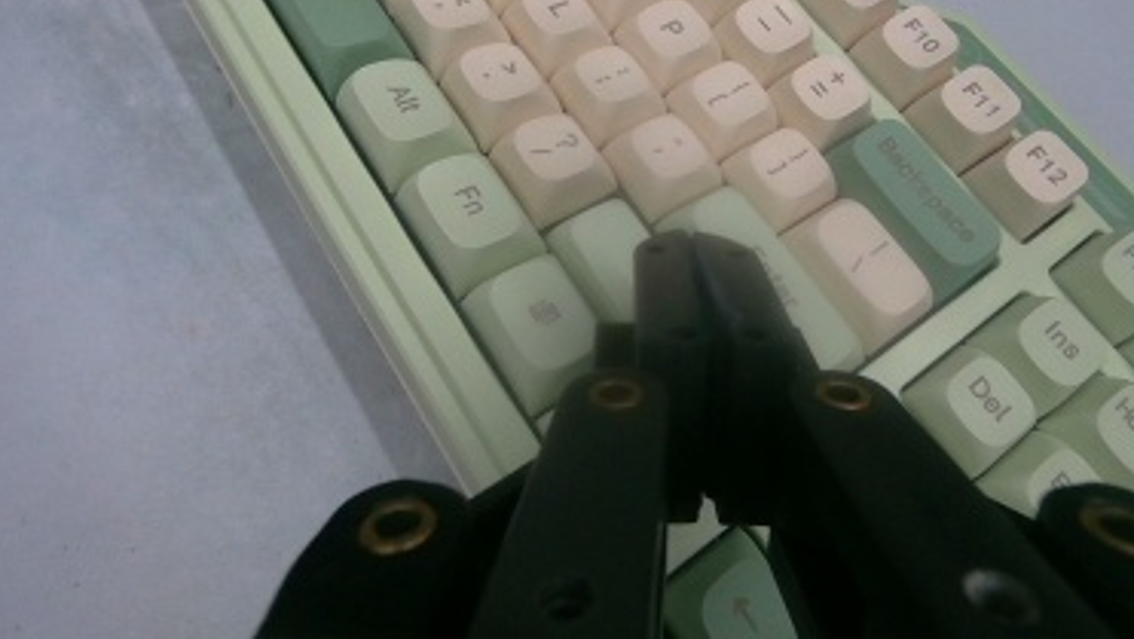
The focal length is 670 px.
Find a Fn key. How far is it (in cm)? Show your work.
Location: (466, 206)
Edges: (422, 248), (508, 195)
Apparent span = √((508 − 422)² + (248 − 195)²) = 101 px
Actual span ≈ 1.7 cm
Depth = focal length × actual span ÷ apparent span = 670 × 1.7 ÷ 101 = 11.3 cm
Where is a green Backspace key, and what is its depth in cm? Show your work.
Location: (921, 209)
Edges: (858, 133), (976, 278)
Apparent span = √((976 − 858)² + (278 − 133)²) = 187 px
Actual span ≈ 3.6 cm
Depth = focal length × actual span ÷ apparent span = 670 × 3.6 ÷ 187 = 12.9 cm
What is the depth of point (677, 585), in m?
0.09
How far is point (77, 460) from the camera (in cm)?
10.6
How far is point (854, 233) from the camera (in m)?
0.12
